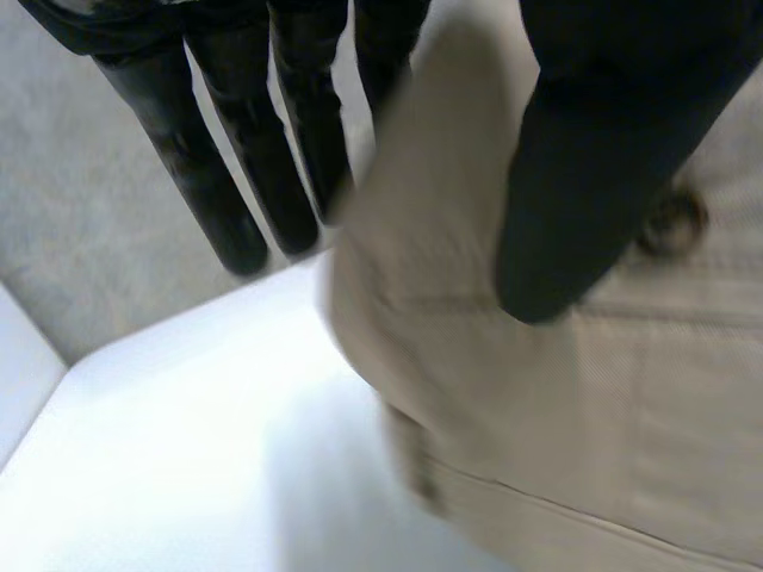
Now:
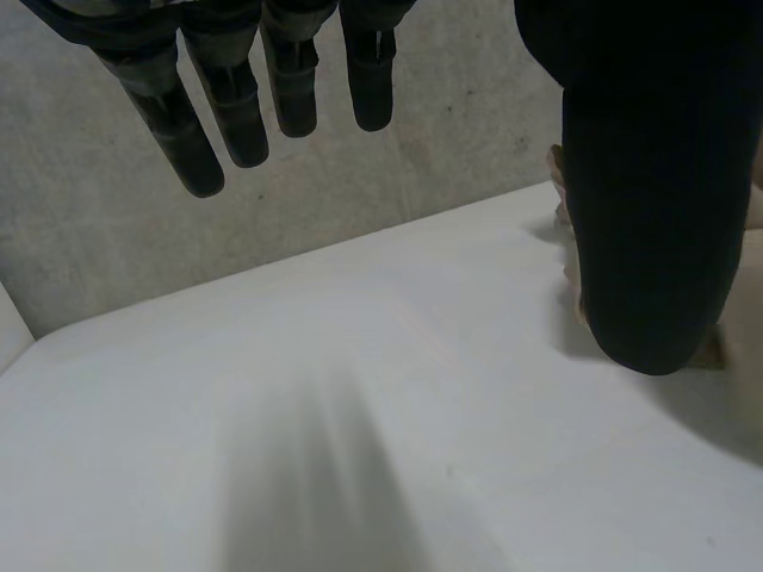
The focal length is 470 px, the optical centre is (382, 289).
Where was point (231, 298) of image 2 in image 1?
[262, 309]
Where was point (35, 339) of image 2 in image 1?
[68, 366]
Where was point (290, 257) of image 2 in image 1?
[315, 256]
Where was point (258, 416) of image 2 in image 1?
[319, 460]
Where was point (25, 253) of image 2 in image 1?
[45, 280]
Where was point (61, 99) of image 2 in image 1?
[58, 116]
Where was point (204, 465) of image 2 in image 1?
[272, 525]
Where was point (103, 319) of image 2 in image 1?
[132, 340]
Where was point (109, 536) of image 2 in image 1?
out of view
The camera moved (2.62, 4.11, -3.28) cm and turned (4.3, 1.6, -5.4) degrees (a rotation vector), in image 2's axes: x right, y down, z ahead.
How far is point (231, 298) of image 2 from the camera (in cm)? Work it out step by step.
In image 1: (262, 309)
Lens distortion: small
Corrected for the turn = (262, 309) rotated by (-4.3, -1.6, 5.4) degrees = (244, 333)
Disparity in y = 333 − 298 = 35 px
Pixels from centre = 333 − 289 = 44 px
Depth = (focal length × move down − pixels from centre × move ahead) / disparity = (470 × 4.11 − 44 × (-3.28)) / 35 = (1931.7 − (-144.32)) / 35 = 2076.02 / 35 = 59.3 cm
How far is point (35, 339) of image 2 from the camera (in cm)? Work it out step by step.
In image 1: (68, 366)
Lens distortion: small
Corrected for the turn = (68, 366) rotated by (-4.3, -1.6, 5.4) degrees = (37, 373)
Disparity in y = 373 − 339 = 34 px
Pixels from centre = 373 − 289 = 84 px
Depth = (focal length × move down − pixels from centre × move ahead) / disparity = (470 × 4.11 − 84 × (-3.28)) / 34 = (1931.7 − (-275.52)) / 34 = 2207.22 / 34 = 64.9 cm
